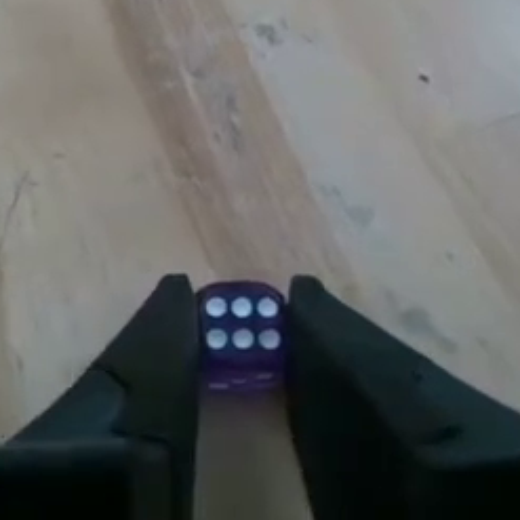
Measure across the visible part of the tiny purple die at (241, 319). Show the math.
True span ≈ 1.5 cm
Edge pixels: (238, 281), (247, 390)
Apparent span = √((247 − 238)² + (390 − 281)²) = 109 px
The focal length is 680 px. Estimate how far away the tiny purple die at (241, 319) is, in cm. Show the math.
Distance from the camera = focal length × true span / apparent span = 680 × 1.5 / 109 = 9.4 cm
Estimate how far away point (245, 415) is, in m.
0.096
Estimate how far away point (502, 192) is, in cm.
11.3
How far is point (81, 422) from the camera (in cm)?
6.2
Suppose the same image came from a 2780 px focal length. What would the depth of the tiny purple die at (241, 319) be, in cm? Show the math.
Distance from the camera = focal length × true span / apparent span = 2780 × 1.5 / 109 = 38.3 cm
